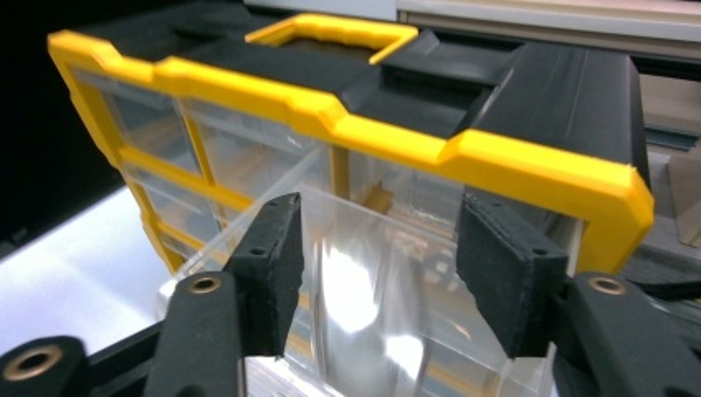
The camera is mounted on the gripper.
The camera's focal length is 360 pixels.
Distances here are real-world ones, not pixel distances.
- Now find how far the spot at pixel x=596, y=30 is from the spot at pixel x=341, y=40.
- 107 cm.
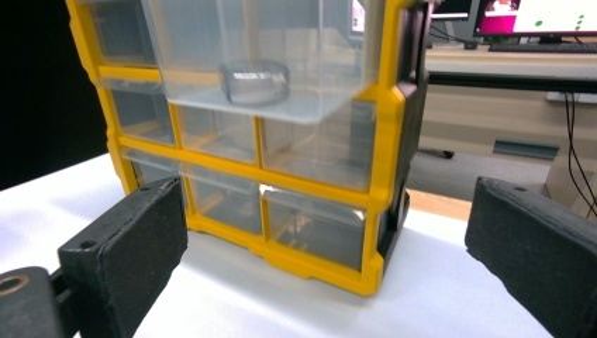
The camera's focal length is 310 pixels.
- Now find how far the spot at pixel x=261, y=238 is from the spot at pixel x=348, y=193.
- 14 cm.
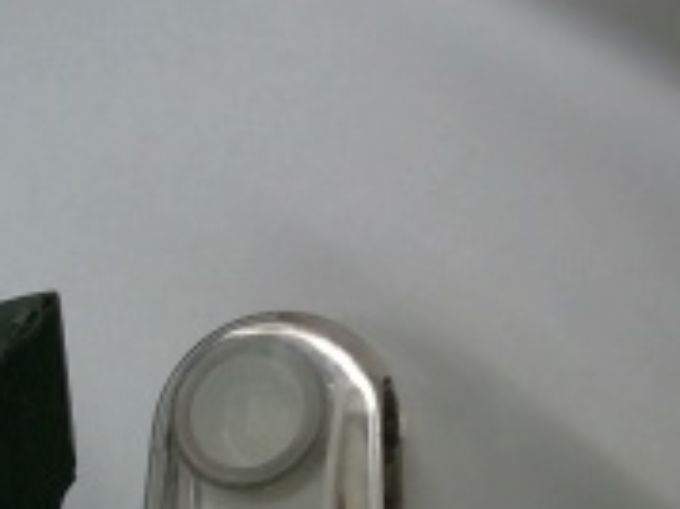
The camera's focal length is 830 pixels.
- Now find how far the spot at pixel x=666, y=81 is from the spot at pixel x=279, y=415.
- 10 cm.
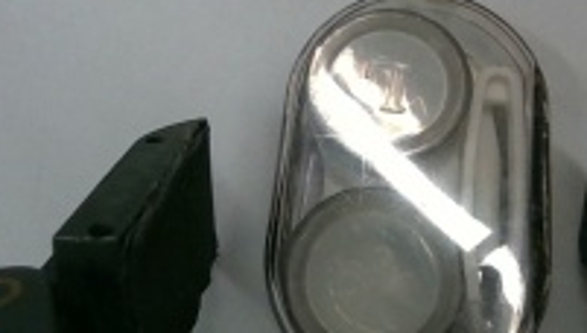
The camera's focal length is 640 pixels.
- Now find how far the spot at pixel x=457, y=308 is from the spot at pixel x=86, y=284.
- 5 cm.
